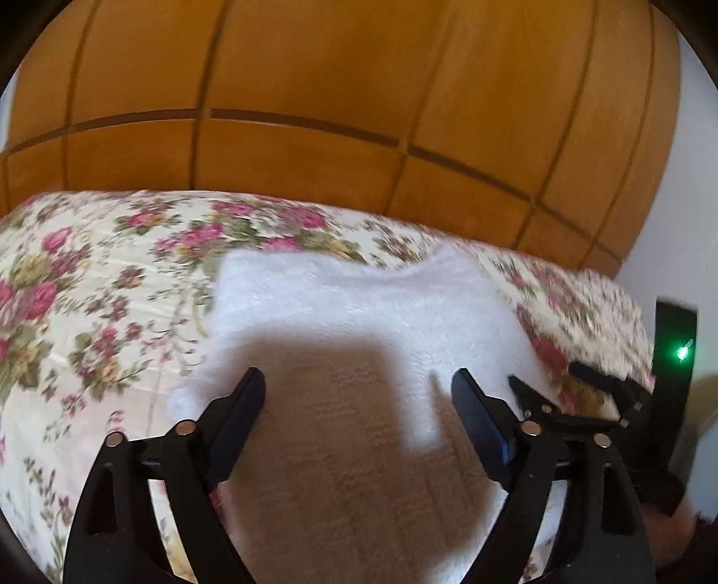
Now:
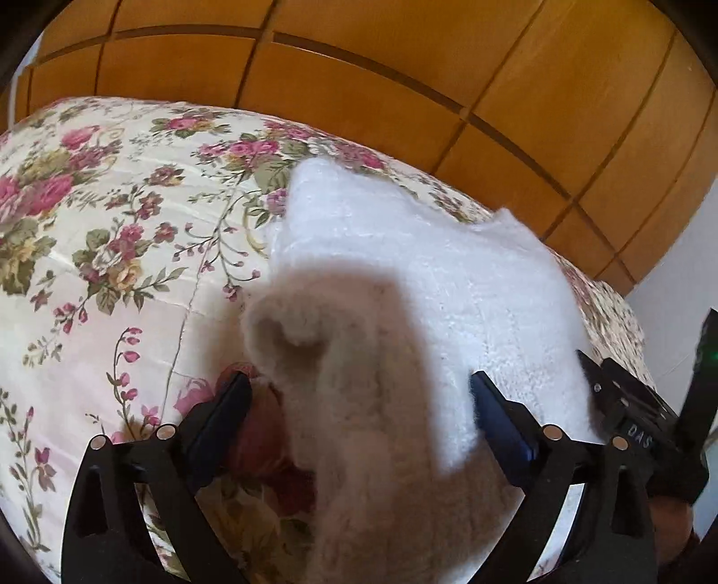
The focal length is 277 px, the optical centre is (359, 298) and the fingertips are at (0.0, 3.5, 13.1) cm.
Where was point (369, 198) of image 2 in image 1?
[277, 279]
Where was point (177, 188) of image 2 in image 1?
[139, 288]
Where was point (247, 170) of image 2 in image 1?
[196, 260]
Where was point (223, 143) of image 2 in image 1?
[175, 236]
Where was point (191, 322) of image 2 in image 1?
[157, 402]
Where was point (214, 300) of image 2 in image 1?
[173, 384]
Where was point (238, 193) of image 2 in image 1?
[189, 285]
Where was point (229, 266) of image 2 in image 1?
[182, 354]
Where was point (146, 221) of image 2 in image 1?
[118, 322]
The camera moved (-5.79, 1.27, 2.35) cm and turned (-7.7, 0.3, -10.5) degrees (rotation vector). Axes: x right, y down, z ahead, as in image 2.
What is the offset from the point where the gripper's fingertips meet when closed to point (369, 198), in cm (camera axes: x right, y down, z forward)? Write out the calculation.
In image 1: (277, 279)
Lens distortion: small
Without the rotation = (277, 279) rotated by (7.7, -0.3, 10.5) degrees = (282, 226)
Parallax in x = 282 - 369 = -87 px
Pixels from centre = 282 - 359 = -77 px
Depth = (focal length × move right - pixels from centre × move ahead) / parallax = (277 × (-5.79) - (-77) × 2.35) / (-87) = (-1603.83 - (-180.95)) / (-87) = -1422.88 / (-87) = 16.4 cm
Right of the camera ≈ 0.6 cm
Down from the camera ≈ -6.1 cm
Offset = (right, down, depth) - fingertips = (0.6, -6.1, 16.4) - (0.0, 3.5, 13.1) = (0.6, -9.6, 3.3) cm
Would closing now pinch that exact spot? no
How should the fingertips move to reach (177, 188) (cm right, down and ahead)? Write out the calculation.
In image 1: (139, 288)
Lens distortion: too large to triangulate
Depth ≈ 16.9 cm
Right of the camera ≈ -14.2 cm
Down from the camera ≈ -8.6 cm
Offset = (right, down, depth) - fingertips = (-14.2, -8.6, 16.9) - (0.0, 3.5, 13.1) = (-14.2, -12.1, 3.8) cm
Would closing now pinch that exact spot? no
